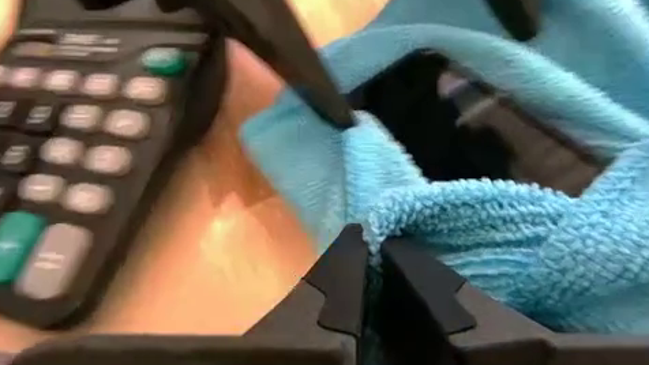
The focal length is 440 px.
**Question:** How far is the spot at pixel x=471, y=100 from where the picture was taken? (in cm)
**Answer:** About 15.0 centimetres from the camera.

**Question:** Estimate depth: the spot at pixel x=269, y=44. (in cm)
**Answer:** The camera is 13.3 centimetres from the spot at pixel x=269, y=44.

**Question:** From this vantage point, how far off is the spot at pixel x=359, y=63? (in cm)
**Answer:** Close to 16.0 centimetres.

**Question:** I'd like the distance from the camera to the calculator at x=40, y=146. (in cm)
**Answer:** Maybe 15.8 centimetres.

